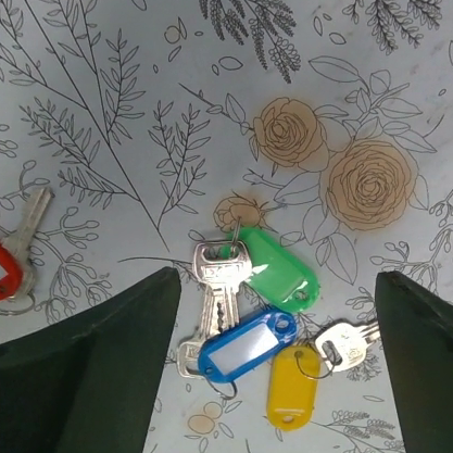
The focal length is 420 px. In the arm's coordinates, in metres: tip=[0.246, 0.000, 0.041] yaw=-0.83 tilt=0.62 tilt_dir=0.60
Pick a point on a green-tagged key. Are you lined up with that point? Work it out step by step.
Green-tagged key: pixel (281, 279)
Going straight down, the gripper lands at: (269, 251)
Error right in the image ≈ 0.006 m
Error up in the image ≈ -0.012 m
Image right, in the arm's axes = (cos(yaw), sin(yaw)) = (cos(-0.83), sin(-0.83)) = (0.675, -0.738)
Image up, in the arm's axes = (-sin(yaw), cos(yaw)) = (0.738, 0.675)
Move = error right × image right + error up × image up = 0.006 × (0.675, -0.738) + (-0.012) × (0.738, 0.675) = (-0.005, -0.013) m
New position = tip + move = (0.246, 0.000) + (-0.005, -0.013) = (0.241, -0.013) m
Distance to move = √((-0.005)² + (-0.013)²) = 0.014 m
Lined up (within 0.02 m)? 0.014 < 0.02, so yes
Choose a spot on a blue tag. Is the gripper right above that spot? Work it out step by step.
Blue tag: pixel (248, 344)
Going straight down, the gripper lands at: (269, 251)
Error right in the image ≈ -0.010 m
Error up in the image ≈ -0.044 m
Image right, in the arm's axes = (cos(yaw), sin(yaw)) = (cos(-0.83), sin(-0.83)) = (0.675, -0.738)
Image up, in the arm's axes = (-sin(yaw), cos(yaw)) = (0.738, 0.675)
Move = error right × image right + error up × image up = -0.010 × (0.675, -0.738) + (-0.044) × (0.738, 0.675) = (-0.039, -0.022) m
New position = tip + move = (0.246, 0.000) + (-0.039, -0.022) = (0.207, -0.022) m
Distance to move = √((-0.039)² + (-0.022)²) = 0.045 m
Lined up (within 0.02 m)? 0.045 ≥ 0.02, so no
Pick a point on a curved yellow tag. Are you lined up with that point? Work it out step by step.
Curved yellow tag: pixel (291, 390)
Going straight down, the gripper lands at: (269, 251)
Error right in the image ≈ 0.010 m
Error up in the image ≈ -0.069 m
Image right, in the arm's axes = (cos(yaw), sin(yaw)) = (cos(-0.83), sin(-0.83)) = (0.675, -0.738)
Image up, in the arm's axes = (-sin(yaw), cos(yaw)) = (0.738, 0.675)
Move = error right × image right + error up × image up = 0.010 × (0.675, -0.738) + (-0.069) × (0.738, 0.675) = (-0.044, -0.054) m
New position = tip + move = (0.246, 0.000) + (-0.044, -0.054) = (0.202, -0.054) m
Distance to move = √((-0.044)² + (-0.054)²) = 0.070 m
Lined up (within 0.02 m)? 0.070 ≥ 0.02, so no
